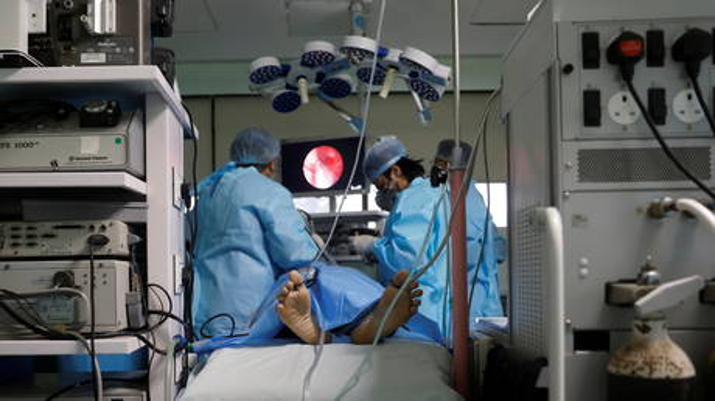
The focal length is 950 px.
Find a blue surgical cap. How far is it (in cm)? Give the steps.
Position in the image: (255, 146)
Edge pixels: (232, 148), (279, 146)
Size in the image = sqrt((279 - 232)^2 + (148 - 146)^2) = 47 px
Actual size: about 23.1 cm
Distance from the camera = focal length * actual size / size in the image = 950 * 23.1 / 47 = 466.9 cm
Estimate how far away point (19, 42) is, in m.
2.85
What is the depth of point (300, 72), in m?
4.37
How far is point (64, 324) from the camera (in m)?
2.87
